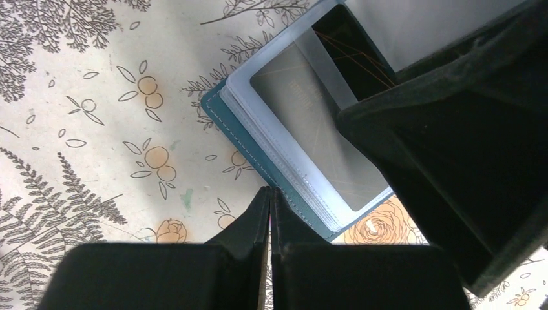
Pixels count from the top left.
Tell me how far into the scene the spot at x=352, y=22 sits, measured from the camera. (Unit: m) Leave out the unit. 0.122
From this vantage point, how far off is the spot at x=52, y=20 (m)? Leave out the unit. 0.130
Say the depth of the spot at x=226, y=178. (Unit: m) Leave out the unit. 0.150
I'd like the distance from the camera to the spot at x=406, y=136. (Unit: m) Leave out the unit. 0.089
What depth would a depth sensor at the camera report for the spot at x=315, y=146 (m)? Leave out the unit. 0.133
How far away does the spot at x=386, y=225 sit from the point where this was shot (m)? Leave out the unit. 0.160
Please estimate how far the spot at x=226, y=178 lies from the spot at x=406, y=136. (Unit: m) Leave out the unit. 0.093
